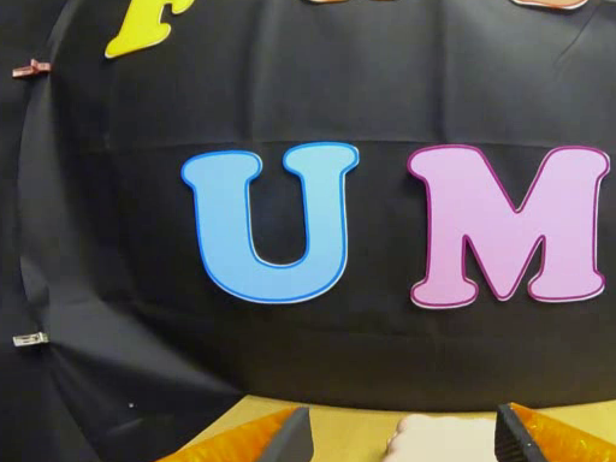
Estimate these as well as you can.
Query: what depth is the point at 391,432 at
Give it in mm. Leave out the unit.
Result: 690
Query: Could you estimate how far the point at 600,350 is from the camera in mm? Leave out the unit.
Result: 573
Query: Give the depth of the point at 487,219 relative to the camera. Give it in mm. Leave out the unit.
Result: 584
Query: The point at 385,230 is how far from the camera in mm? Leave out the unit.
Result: 640
